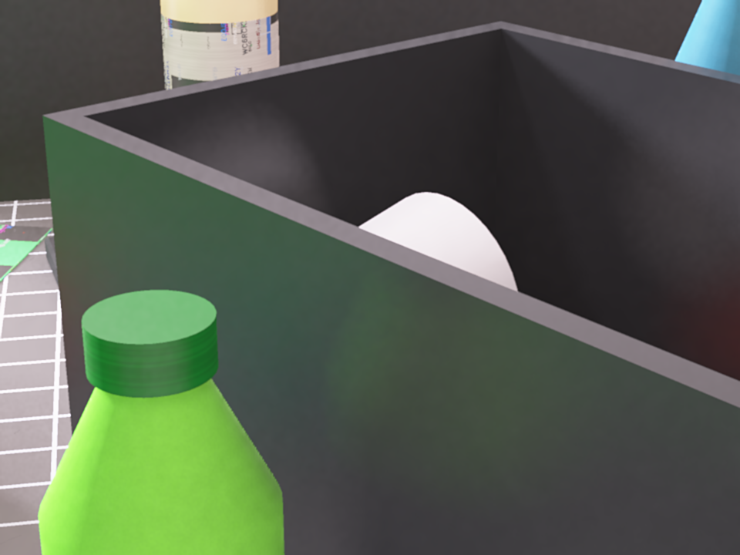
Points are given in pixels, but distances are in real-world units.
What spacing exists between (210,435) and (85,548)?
1.46 inches

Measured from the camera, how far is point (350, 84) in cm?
51.1

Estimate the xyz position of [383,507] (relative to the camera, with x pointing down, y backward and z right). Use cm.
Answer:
(5.7, -35.9, 0.3)

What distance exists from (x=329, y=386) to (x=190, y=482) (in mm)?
54

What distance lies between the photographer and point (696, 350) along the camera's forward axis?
52.0cm

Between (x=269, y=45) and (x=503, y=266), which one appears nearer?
(x=503, y=266)

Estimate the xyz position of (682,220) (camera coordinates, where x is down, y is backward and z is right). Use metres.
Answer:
(-0.020, -0.510, 0.110)

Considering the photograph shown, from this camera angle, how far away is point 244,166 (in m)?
0.491

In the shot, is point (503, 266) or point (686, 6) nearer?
point (503, 266)

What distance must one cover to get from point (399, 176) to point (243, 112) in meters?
0.079

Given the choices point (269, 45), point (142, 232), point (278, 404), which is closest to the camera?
point (278, 404)

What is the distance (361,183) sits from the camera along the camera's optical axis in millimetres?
529

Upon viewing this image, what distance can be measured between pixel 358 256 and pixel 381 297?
0.037ft

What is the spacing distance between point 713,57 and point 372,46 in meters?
0.469

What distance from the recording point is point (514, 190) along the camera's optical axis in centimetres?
57.1

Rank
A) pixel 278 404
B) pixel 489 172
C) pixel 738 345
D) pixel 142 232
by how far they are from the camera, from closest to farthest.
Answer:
pixel 278 404, pixel 142 232, pixel 738 345, pixel 489 172

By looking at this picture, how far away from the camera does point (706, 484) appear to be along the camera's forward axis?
0.905ft

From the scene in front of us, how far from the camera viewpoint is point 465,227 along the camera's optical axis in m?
0.475

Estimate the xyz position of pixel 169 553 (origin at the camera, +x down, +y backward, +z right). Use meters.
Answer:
(0.061, -0.320, -0.044)

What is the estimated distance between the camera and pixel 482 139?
22.23 inches

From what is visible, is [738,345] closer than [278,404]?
No

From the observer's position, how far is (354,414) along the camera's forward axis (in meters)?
0.358

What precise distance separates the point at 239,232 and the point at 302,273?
2.7 cm
